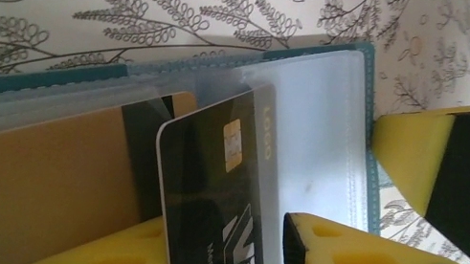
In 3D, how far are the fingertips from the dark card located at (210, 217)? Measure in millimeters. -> About 18 mm from the dark card located at (210, 217).
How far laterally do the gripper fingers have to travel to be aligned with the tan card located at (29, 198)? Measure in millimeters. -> About 43 mm left, I think.
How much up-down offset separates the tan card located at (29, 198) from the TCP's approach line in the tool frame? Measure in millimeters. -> Nudge it 20 mm up.
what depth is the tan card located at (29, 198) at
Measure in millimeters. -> Approximately 75 mm.
